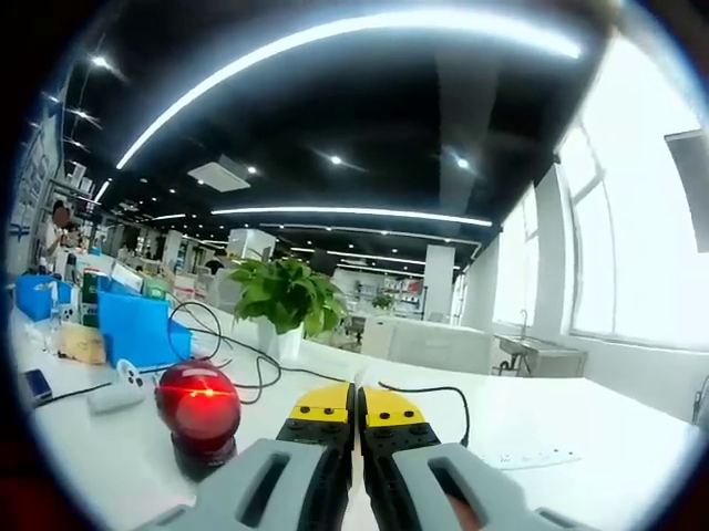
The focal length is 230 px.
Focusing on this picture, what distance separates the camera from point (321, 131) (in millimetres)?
2453

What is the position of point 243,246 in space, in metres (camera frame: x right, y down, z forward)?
(-2.678, -0.576, 4.537)

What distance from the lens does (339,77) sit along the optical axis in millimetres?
1659

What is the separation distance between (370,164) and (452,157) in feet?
3.695

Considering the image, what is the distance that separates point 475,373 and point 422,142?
2562mm

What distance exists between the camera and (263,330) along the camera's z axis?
64.8 cm

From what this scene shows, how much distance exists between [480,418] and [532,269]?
2.699 metres

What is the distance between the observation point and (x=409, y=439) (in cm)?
6.0

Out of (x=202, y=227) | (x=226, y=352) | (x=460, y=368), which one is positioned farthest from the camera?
(x=202, y=227)

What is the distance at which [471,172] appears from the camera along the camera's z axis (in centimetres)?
273.8

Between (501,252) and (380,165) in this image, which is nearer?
(380,165)

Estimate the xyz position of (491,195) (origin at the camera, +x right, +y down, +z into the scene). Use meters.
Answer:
(1.917, -1.201, 3.122)

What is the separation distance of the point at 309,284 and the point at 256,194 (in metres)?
4.373

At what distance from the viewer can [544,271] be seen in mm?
1960

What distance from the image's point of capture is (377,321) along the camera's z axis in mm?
2970

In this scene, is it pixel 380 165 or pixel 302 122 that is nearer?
pixel 302 122

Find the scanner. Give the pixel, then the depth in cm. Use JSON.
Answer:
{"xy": [197, 407], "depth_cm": 14.3}

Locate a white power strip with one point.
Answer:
(521, 456)

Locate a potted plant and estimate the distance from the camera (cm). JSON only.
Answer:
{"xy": [286, 299], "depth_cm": 59.4}

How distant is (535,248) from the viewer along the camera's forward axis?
7.620ft
